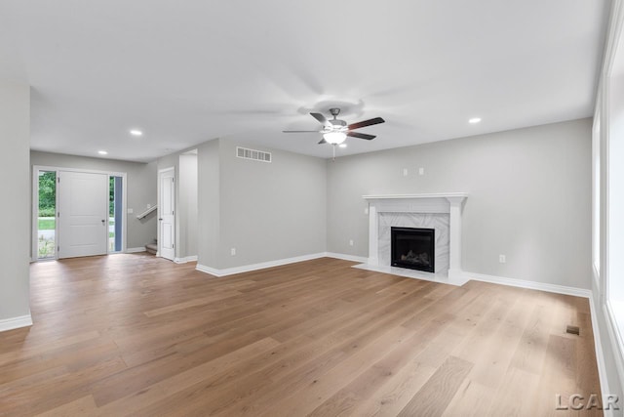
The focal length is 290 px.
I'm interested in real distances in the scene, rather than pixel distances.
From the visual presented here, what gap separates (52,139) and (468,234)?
783 cm

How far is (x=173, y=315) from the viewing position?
3.23 metres

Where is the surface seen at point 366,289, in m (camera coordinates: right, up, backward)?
(0.81, -1.21, -4.27)

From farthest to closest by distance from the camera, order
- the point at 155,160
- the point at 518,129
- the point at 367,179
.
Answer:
the point at 155,160 > the point at 367,179 > the point at 518,129

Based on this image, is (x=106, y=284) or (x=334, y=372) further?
(x=106, y=284)

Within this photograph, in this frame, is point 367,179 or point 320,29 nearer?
point 320,29

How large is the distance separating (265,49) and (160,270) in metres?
4.92

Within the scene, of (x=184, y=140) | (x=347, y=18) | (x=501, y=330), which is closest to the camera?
(x=347, y=18)

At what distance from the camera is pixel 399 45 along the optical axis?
2264 mm

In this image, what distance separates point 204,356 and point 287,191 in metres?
4.38

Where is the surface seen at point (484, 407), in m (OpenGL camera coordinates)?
(1.06, -1.23, -1.76)

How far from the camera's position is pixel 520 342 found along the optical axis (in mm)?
2621

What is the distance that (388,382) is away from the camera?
2.02 meters

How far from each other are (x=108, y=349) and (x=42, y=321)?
1.25 meters

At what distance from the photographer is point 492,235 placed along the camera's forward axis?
473cm

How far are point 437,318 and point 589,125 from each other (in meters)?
3.47

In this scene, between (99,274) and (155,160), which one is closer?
(99,274)

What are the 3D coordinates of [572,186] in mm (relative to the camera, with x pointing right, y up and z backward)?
(3689, 317, -4047)

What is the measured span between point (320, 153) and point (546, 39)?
188 inches

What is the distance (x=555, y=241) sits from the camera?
4.17m

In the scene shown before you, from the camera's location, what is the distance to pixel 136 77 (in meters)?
2.83

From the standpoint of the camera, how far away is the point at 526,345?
8.42 feet

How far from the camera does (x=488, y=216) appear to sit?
4770 mm
